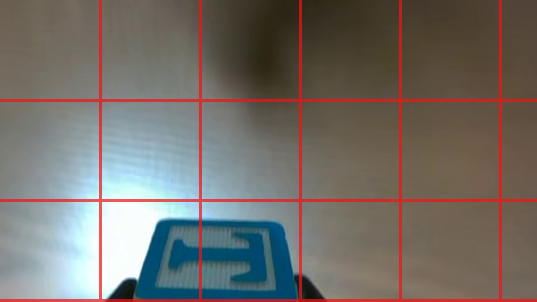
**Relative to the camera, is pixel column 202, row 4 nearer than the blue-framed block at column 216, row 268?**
Nope

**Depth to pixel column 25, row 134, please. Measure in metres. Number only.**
0.163

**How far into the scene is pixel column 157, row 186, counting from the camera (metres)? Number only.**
0.172

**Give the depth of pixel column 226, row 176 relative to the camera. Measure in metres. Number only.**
0.174

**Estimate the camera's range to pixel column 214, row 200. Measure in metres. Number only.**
0.176

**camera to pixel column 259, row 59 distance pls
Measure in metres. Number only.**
0.165

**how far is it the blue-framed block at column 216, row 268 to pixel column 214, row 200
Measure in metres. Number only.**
0.094

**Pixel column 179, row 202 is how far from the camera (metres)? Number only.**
0.175

